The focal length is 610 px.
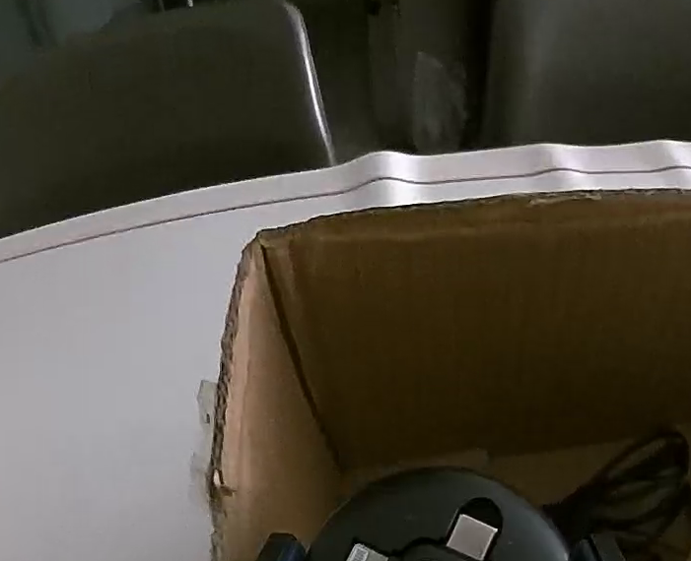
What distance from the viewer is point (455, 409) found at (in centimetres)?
22.9

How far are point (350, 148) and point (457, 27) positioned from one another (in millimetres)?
482

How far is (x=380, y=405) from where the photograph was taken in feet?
0.741

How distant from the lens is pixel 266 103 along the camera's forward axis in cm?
47.3

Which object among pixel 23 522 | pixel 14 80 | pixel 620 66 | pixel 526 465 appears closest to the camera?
pixel 526 465

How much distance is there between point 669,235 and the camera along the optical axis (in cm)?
16.5

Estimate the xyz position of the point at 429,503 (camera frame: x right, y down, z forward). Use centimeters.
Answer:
(1.5, 4.0, 10.4)

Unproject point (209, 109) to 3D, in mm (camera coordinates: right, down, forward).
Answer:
(-113, -142, 477)

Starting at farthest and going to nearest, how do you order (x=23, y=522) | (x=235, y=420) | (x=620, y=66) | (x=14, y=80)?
(x=620, y=66) → (x=14, y=80) → (x=23, y=522) → (x=235, y=420)

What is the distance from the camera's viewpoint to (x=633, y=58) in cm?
55.3

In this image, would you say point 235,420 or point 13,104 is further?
point 13,104

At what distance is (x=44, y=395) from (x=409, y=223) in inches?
11.35

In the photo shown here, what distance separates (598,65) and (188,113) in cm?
40.0

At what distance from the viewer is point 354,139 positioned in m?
1.752

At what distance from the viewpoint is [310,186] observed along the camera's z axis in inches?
17.39

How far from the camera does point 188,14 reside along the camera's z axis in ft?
1.509

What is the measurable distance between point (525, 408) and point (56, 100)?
1.535 feet

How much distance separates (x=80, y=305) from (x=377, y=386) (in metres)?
0.270

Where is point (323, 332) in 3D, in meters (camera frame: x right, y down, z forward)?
(-0.007, 0.016, 0.194)

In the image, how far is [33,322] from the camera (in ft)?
1.301

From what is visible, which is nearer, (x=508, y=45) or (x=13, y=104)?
(x=13, y=104)

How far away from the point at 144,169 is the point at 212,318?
0.201 metres

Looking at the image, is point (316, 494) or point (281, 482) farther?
point (316, 494)
